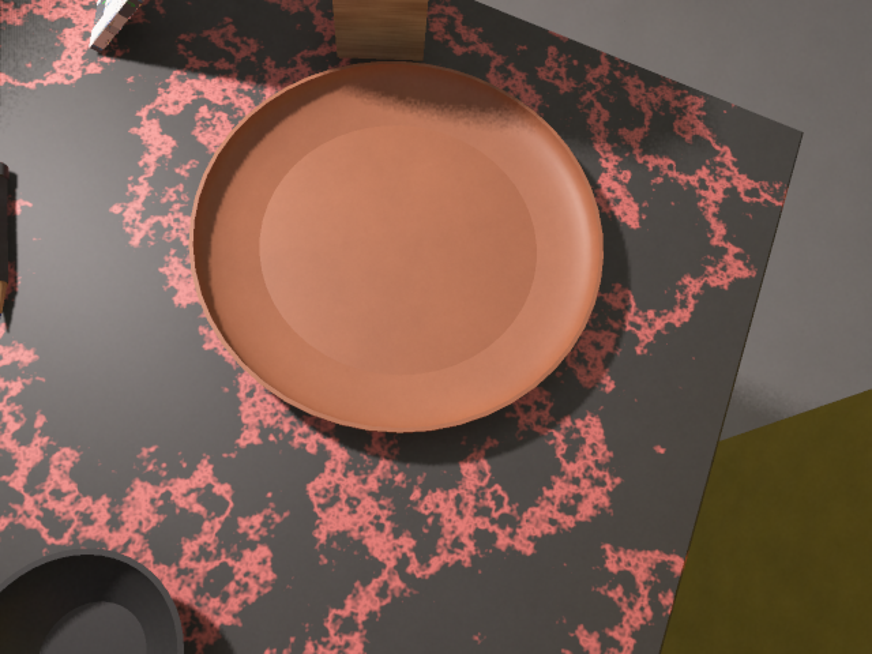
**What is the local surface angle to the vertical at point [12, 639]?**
46°

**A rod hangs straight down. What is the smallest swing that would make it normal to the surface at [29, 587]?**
54°

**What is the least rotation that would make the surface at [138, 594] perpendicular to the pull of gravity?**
44°

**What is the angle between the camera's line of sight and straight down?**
20°

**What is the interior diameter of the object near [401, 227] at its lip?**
0.243 metres

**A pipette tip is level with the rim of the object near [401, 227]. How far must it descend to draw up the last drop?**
0.019 metres

